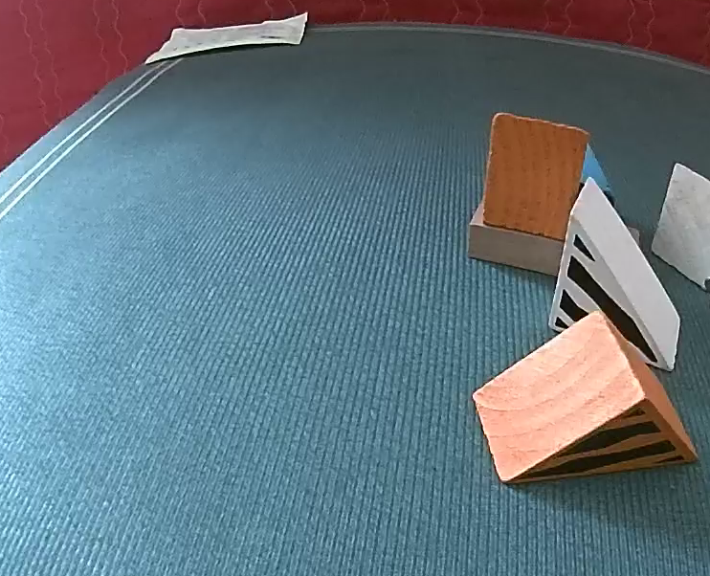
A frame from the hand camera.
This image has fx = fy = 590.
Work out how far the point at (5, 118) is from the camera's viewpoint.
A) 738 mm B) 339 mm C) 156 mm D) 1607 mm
A
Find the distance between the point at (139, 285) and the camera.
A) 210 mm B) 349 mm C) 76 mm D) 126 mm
A
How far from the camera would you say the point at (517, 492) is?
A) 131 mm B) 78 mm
A
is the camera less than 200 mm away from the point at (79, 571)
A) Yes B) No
A
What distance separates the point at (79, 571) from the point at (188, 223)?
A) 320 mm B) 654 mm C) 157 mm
C
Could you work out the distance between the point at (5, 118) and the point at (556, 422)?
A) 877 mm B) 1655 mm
A
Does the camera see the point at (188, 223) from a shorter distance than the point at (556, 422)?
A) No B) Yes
A
